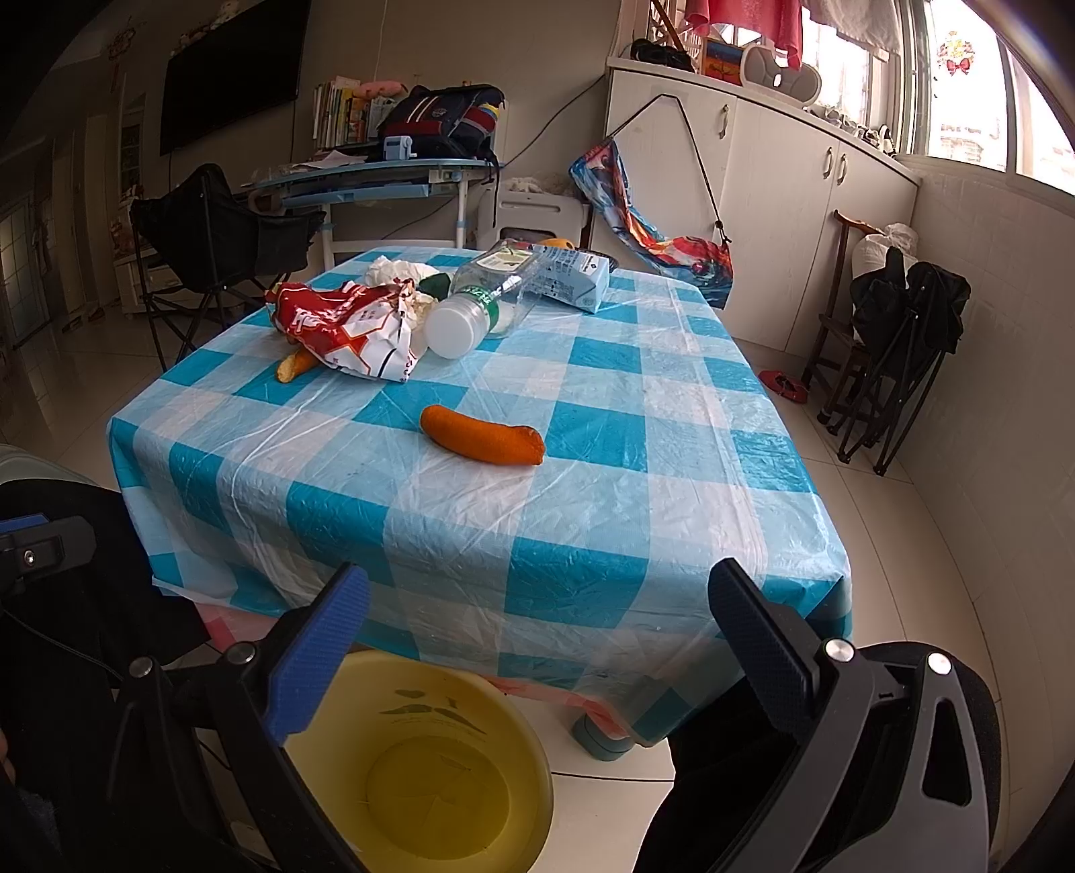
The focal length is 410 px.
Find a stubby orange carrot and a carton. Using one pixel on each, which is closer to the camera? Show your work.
Stubby orange carrot: pixel (481, 444), depth ≈ 19.9 cm
Carton: pixel (572, 276), depth ≈ 37.1 cm
Comparison: 19.9 < 37.1
Closer: stubby orange carrot
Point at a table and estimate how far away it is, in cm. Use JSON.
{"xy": [605, 538], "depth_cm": 16.9}
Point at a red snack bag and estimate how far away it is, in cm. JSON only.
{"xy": [350, 326], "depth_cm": 23.8}
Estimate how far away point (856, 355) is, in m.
0.980
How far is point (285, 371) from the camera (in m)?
0.252
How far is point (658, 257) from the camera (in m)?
1.192
